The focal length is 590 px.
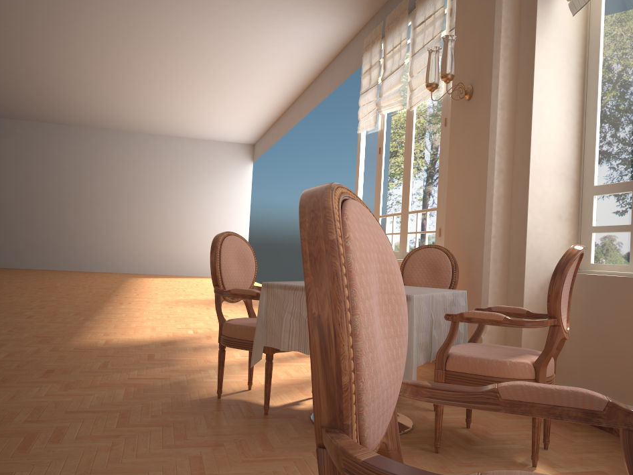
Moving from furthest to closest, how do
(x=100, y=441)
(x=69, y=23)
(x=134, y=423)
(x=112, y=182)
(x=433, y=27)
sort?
(x=112, y=182) → (x=69, y=23) → (x=433, y=27) → (x=134, y=423) → (x=100, y=441)

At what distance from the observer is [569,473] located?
238cm

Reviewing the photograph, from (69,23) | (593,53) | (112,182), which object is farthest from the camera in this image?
(112,182)

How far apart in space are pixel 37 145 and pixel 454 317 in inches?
639

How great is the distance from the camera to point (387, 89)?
261 inches

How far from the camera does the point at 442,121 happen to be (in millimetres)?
5411

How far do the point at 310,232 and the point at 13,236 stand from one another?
17377 mm

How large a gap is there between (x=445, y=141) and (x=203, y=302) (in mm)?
5070

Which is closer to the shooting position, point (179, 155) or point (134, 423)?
point (134, 423)

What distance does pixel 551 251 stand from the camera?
3.50 metres

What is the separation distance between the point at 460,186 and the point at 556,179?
65 cm

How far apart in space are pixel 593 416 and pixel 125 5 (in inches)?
329

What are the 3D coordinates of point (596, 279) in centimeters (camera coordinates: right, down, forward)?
(150, 23, 316)

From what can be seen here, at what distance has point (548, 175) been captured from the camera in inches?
138

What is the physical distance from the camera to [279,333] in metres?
2.79

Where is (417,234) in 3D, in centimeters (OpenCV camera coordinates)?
(99, -3, 581)

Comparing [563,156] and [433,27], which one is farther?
[433,27]

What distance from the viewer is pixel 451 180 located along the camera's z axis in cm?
410

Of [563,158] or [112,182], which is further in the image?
[112,182]

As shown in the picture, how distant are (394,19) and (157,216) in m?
11.9

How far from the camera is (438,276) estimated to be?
372cm

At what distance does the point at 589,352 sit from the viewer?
10.4 feet

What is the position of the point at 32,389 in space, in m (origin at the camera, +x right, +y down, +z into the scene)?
(-1.55, 0.83, 3.27)
